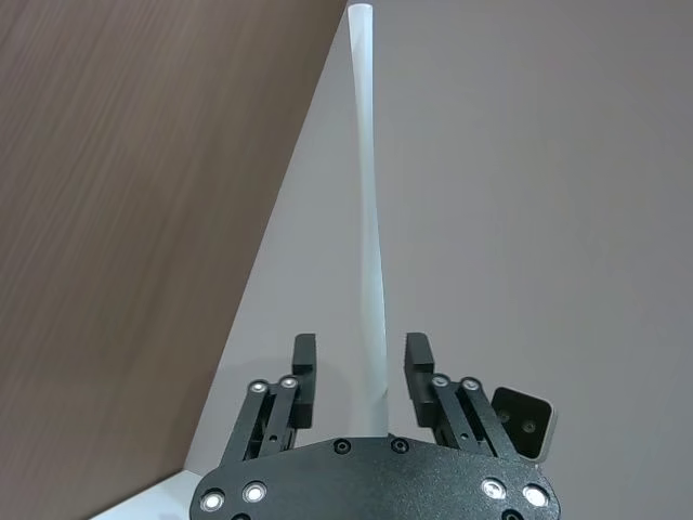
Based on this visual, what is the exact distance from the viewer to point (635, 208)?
0.533 metres

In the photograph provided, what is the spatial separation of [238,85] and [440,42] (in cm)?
32.1

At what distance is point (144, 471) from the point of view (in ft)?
2.094

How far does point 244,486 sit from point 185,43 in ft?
1.496

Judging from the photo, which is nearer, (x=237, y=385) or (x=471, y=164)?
(x=471, y=164)

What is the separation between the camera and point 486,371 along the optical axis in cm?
57.4

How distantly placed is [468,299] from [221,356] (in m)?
0.434

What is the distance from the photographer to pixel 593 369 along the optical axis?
1.736 feet

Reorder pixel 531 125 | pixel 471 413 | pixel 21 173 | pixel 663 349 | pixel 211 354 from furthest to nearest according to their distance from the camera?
pixel 211 354
pixel 531 125
pixel 663 349
pixel 21 173
pixel 471 413

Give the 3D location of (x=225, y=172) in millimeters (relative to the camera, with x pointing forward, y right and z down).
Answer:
(585, -164, -123)

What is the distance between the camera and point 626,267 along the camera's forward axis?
1.735ft

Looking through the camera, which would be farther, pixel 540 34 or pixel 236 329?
pixel 236 329

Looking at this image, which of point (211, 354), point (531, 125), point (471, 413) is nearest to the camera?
point (471, 413)

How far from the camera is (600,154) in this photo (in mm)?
555

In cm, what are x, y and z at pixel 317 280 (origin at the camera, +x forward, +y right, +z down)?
(70.0, -4.5, 2.9)

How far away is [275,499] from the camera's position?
0.103 meters

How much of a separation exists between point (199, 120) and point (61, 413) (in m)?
0.349

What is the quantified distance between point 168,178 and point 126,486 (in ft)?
1.478

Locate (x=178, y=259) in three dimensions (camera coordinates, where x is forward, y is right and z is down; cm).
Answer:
(54.5, -21.4, -0.3)

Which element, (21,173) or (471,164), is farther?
(471,164)

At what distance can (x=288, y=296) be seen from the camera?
71.5cm

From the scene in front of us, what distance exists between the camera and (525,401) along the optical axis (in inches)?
11.47

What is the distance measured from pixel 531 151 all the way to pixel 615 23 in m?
0.198
